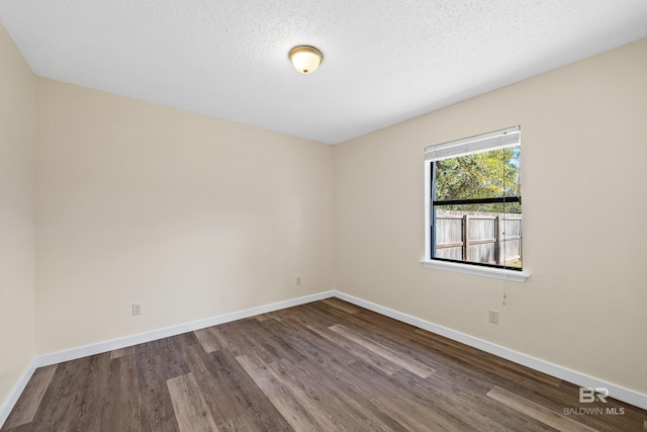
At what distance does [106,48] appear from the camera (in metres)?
1.95

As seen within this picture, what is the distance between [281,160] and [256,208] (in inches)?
32.0

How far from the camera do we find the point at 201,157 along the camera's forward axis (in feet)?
10.4

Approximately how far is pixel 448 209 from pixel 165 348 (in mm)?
3371

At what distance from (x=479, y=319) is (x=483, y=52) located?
236cm

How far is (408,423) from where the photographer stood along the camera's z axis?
171cm

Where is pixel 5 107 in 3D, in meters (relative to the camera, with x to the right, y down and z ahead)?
(-2.13, -0.72, 1.78)

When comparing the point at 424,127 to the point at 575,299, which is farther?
the point at 424,127

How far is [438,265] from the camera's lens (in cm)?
297

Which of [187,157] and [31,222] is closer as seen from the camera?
[31,222]

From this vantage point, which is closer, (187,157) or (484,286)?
(484,286)

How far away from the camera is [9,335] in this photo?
6.04 feet

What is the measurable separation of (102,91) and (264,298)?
2.92m

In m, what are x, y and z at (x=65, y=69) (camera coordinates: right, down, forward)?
(-2.17, -1.23, 2.23)

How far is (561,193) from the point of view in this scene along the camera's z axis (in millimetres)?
2141

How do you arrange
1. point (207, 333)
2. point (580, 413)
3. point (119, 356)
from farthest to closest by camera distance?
1. point (207, 333)
2. point (119, 356)
3. point (580, 413)

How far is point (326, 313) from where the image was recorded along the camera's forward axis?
3650mm

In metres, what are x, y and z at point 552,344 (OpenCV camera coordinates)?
(1.88, 1.06, 2.19)

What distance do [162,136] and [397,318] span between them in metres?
3.53

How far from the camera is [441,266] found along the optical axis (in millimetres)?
2947

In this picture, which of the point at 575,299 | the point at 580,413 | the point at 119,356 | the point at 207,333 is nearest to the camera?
the point at 580,413

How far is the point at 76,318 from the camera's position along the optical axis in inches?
97.3

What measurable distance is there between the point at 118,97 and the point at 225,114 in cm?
103
